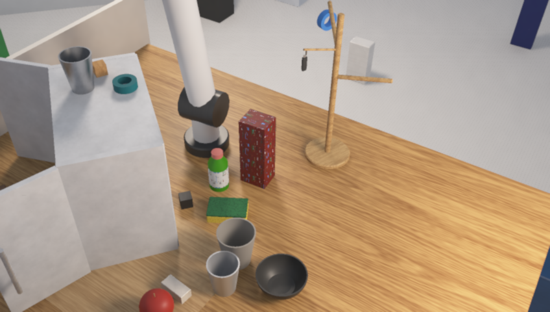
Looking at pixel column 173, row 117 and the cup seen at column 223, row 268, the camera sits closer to the cup seen at column 223, row 268.
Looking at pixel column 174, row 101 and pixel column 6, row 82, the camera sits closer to pixel column 6, row 82.
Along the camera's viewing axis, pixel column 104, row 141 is 1.16m out.
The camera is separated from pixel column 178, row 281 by 1.26m.
